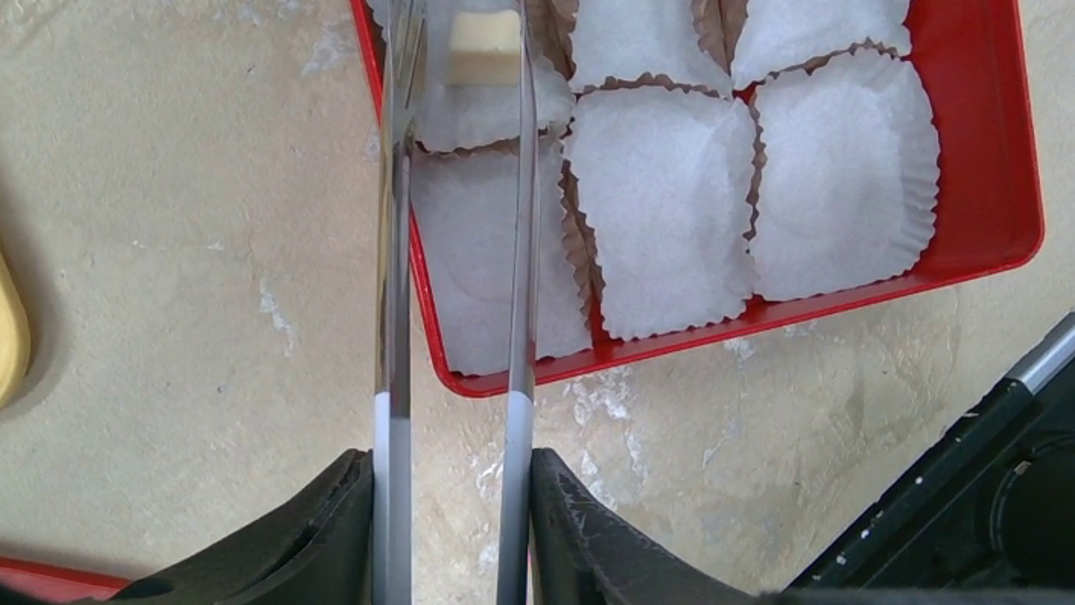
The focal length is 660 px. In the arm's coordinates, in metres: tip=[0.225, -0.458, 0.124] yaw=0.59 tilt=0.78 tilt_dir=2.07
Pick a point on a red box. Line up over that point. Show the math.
Red box: at (964, 15)
Where the gripper would land: (440, 402)
Offset right in the picture ≈ 0.172 m
Offset up in the picture ≈ 0.134 m
Picture right, in the arm's axes = (cos(yaw), sin(yaw)) = (cos(0.59), sin(0.59)) = (0.831, 0.556)
Picture up, in the arm's axes = (-sin(yaw), cos(yaw)) = (-0.556, 0.831)
Move = offset right * picture right + offset up * picture up = 0.172 * (0.831, 0.556) + 0.134 * (-0.556, 0.831) = (0.068, 0.207) m
Target = tip + move = (0.225, -0.458) + (0.068, 0.207) = (0.293, -0.251) m
Distance to move = sqrt(0.068^2 + 0.207^2) = 0.218 m
Lined up to begin with (within 0.02 m)? 0.218 >= 0.02, so no
